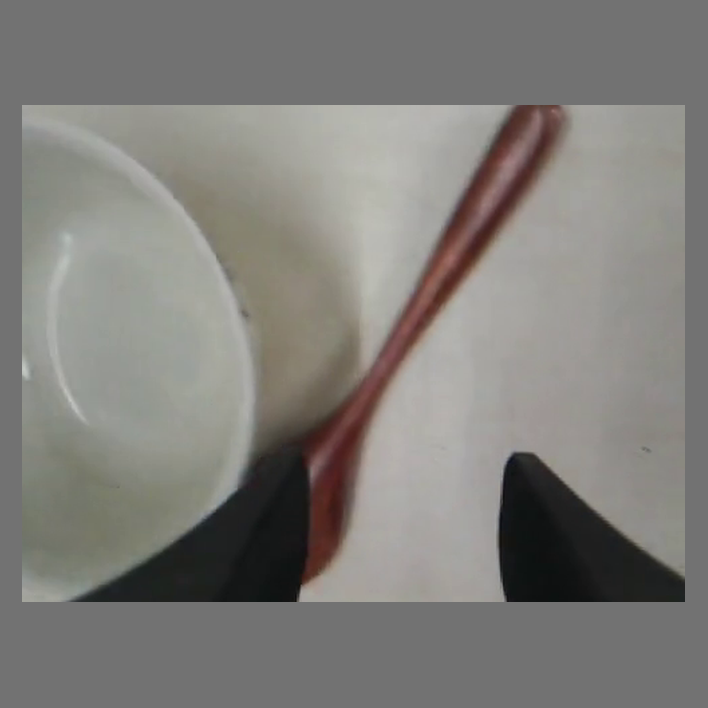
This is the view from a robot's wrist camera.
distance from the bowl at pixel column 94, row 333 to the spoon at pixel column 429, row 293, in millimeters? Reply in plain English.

Close to 121 millimetres.

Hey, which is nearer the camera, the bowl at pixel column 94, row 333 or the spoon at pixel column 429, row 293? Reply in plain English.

Closer: the spoon

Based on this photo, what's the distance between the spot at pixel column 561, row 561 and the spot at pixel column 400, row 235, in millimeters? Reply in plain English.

Just about 133 millimetres.

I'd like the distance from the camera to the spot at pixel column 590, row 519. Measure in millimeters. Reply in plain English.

91 millimetres, roughly.

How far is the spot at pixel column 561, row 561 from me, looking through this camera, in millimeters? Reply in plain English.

83 millimetres.

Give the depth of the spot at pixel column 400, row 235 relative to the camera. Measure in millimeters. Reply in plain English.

I'd estimate 201 millimetres.

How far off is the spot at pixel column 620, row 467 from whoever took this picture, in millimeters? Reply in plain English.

I'd estimate 190 millimetres.

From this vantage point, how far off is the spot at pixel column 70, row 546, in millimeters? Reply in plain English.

The depth is 205 millimetres.

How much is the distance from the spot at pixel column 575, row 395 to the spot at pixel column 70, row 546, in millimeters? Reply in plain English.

About 156 millimetres, straight-line.

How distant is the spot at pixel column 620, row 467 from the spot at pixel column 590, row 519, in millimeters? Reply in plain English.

They're about 109 millimetres apart.

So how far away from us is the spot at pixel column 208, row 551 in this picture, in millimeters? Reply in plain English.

Around 81 millimetres.

